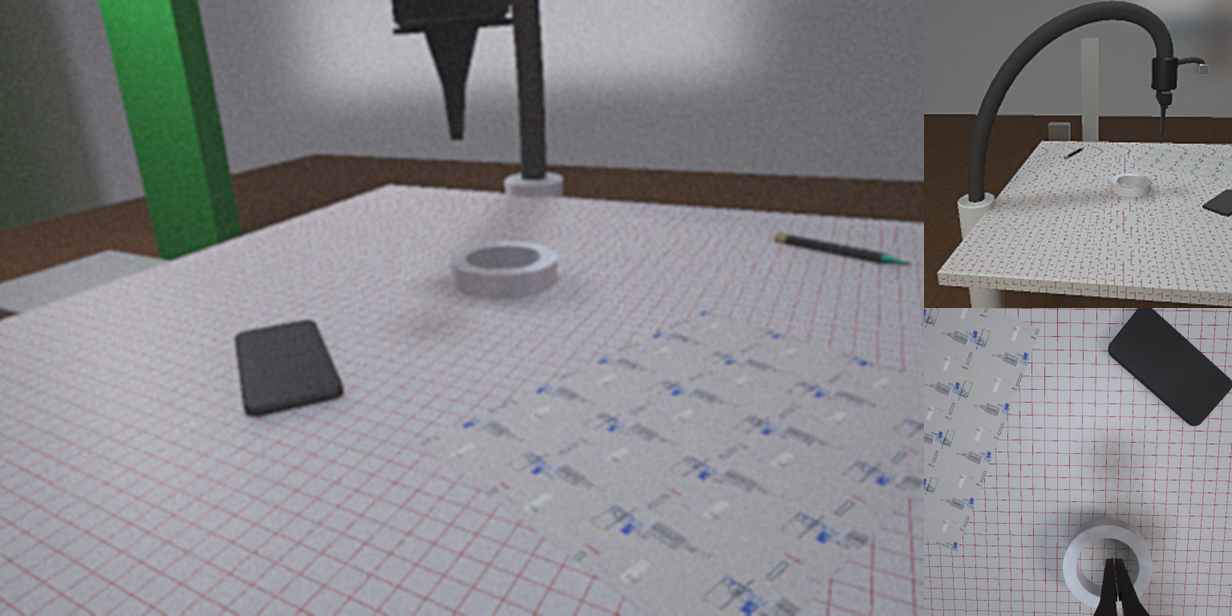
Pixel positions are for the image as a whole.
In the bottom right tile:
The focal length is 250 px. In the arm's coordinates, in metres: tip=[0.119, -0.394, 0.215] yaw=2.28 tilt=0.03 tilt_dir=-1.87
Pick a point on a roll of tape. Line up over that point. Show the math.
Roll of tape: at (1099, 531)
Going straight down, the gripper lands at: (1107, 500)
Gap right in the image ≈ -0.010 m
Gap up in the image ≈ -0.031 m
Image right, in the arm's axes = (cos(yaw), sin(yaw)) = (cos(2.28), sin(2.28)) = (-0.651, 0.759)
Image up, in the arm's axes = (-sin(yaw), cos(yaw)) = (-0.759, -0.651)
Move = gap right × image right + gap up × image up = -0.010 × (-0.651, 0.759) + (-0.031) × (-0.759, -0.651) = (0.030, 0.013) m
Goal = tip + move = (0.119, -0.394) + (0.030, 0.013) = (0.149, -0.381) m
Distance to move = √(0.030² + 0.013²) = 0.033 m
Lined up to begin with (within 0.02 m)? 0.033 ≥ 0.02, so no
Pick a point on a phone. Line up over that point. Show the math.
Phone: at (1169, 366)
Going straight down, the gripper lands at: (1107, 500)
Gap right in the image ≈ 0.073 m
Gap up in the image ≈ 0.160 m
Image right, in the arm's axes = (cos(yaw), sin(yaw)) = (cos(2.28), sin(2.28)) = (-0.651, 0.759)
Image up, in the arm's axes = (-sin(yaw), cos(yaw)) = (-0.759, -0.651)
Move = gap right × image right + gap up × image up = 0.073 × (-0.651, 0.759) + 0.160 × (-0.759, -0.651) = (-0.169, -0.049) m
Goal = tip + move = (0.119, -0.394) + (-0.169, -0.049) = (-0.050, -0.443) m
Distance to move = √((-0.169)² + (-0.049)²) = 0.176 m
Lined up to begin with (within 0.02 m)? 0.176 ≥ 0.02, so no
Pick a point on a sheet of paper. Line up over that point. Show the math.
Sheet of paper: at (950, 410)
Going straight down, the gripper lands at: (1107, 500)
Gap right in the image ≈ -0.191 m
Gap up in the image ≈ 0.114 m
Image right, in the arm's axes = (cos(yaw), sin(yaw)) = (cos(2.28), sin(2.28)) = (-0.651, 0.759)
Image up, in the arm's axes = (-sin(yaw), cos(yaw)) = (-0.759, -0.651)
Move = gap right × image right + gap up × image up = -0.191 × (-0.651, 0.759) + 0.114 × (-0.759, -0.651) = (0.038, -0.219) m
Goal = tip + move = (0.119, -0.394) + (0.038, -0.219) = (0.157, -0.613) m
Distance to move = √(0.038² + (-0.219)²) = 0.222 m
Lined up to begin with (within 0.02 m)? 0.222 ≥ 0.02, so no
